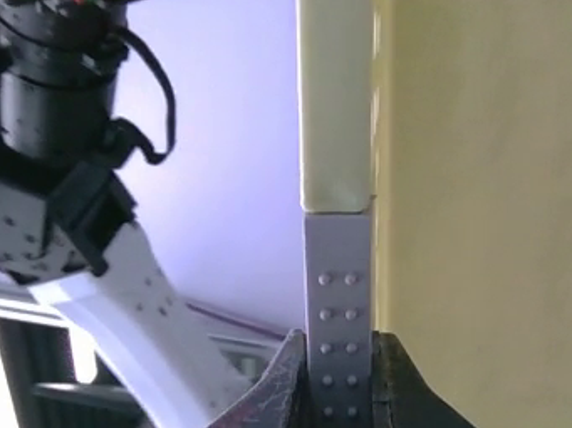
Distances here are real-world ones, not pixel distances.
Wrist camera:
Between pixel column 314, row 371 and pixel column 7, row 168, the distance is 29 centimetres.
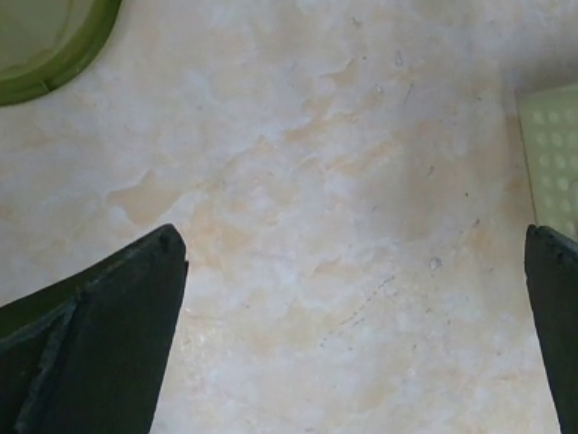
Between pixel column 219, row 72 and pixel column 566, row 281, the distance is 28 centimetres.
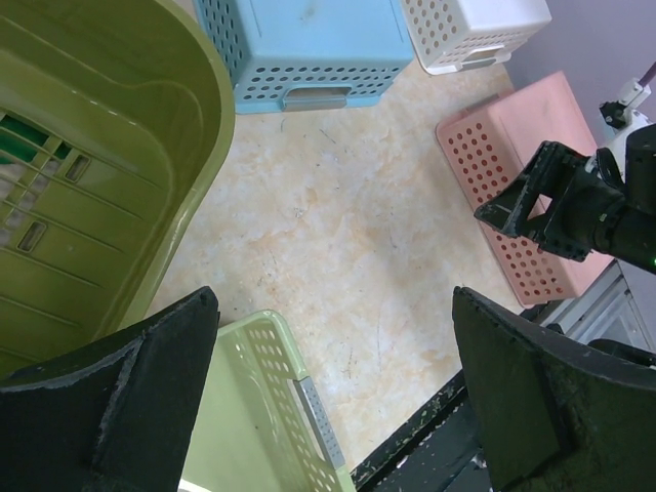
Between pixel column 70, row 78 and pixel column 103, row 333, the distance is 21 centimetres.
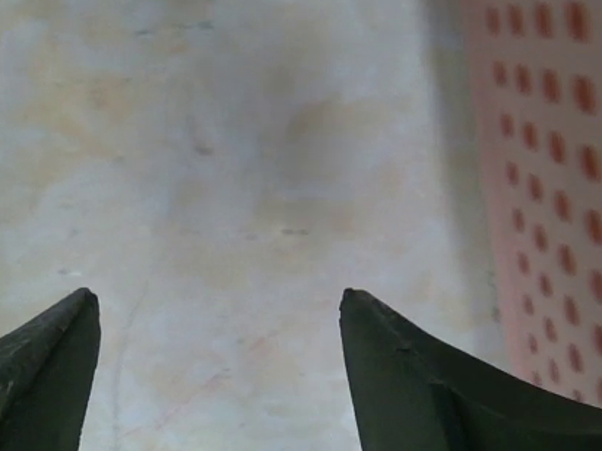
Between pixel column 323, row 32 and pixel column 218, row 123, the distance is 4 centimetres.
